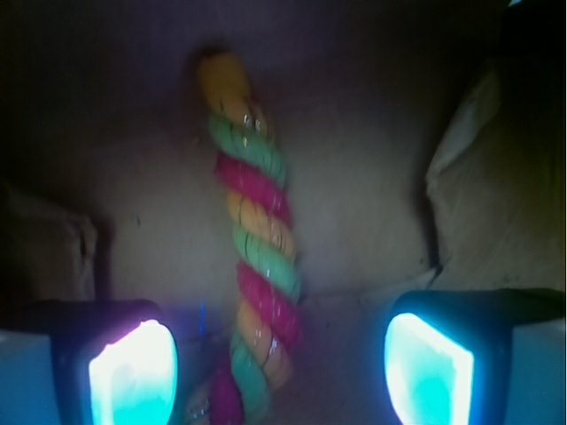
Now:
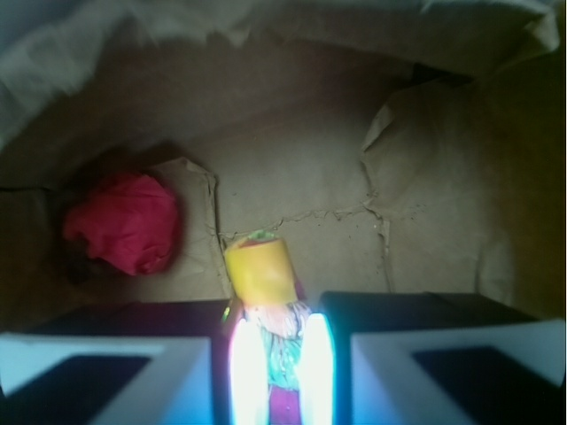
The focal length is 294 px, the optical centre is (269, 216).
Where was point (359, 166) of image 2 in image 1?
[406, 205]
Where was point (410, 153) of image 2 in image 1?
[500, 182]
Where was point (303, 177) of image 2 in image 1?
[297, 226]
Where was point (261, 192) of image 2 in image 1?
[208, 257]
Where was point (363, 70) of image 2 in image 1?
[417, 18]
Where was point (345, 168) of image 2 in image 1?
[381, 208]
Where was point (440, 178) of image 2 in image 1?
[544, 229]
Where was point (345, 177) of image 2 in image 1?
[380, 226]
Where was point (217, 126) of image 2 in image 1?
[113, 111]
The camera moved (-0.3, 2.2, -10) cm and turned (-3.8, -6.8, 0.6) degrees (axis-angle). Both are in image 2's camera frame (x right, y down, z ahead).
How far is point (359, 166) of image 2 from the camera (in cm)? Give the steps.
Match in image 1: (406, 205)
Lens distortion: small
Without the rotation = (406, 205) rotated by (3.8, 6.8, -0.6) degrees = (452, 182)
Shift in x = 452 − 359 = 93 px
Pixels from centre = 452 − 269 = 183 px
Depth = (focal length × move right − pixels from centre × move ahead) / shift = (294 × (-0.3) − 183 × (-10)) / 93 = (-88.2 − (-1830)) / 93 = 1741.8 / 93 = 18.7 cm
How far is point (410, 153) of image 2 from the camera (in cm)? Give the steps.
Match in image 1: (500, 182)
Lens distortion: too large to triangulate
Estimated depth ≈ 18.1 cm
